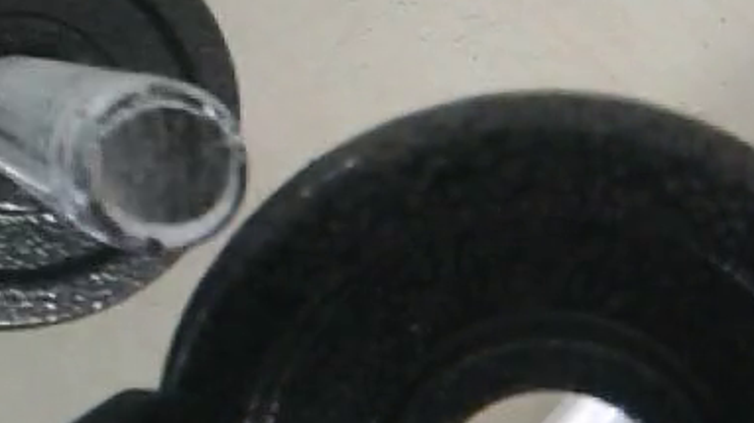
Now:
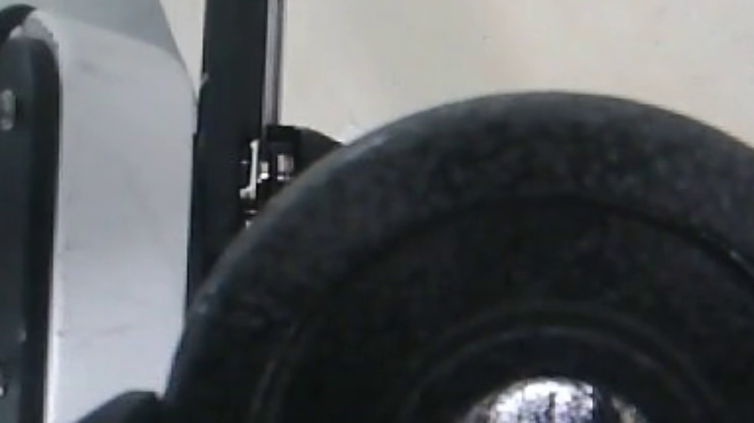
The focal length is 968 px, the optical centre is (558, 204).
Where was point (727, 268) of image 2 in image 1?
moved
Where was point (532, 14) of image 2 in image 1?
out of view
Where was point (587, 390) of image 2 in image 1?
moved
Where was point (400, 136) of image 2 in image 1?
moved
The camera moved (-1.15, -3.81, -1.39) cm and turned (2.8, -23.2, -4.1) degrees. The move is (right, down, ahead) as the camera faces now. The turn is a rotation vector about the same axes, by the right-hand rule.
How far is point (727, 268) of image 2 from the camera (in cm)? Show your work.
Match in image 1: it moved, so can't triangulate
Depth ~ 9.3 cm
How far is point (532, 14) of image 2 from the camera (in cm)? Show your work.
Match in image 1: out of view, so can't triangulate
Depth ~ 48.1 cm
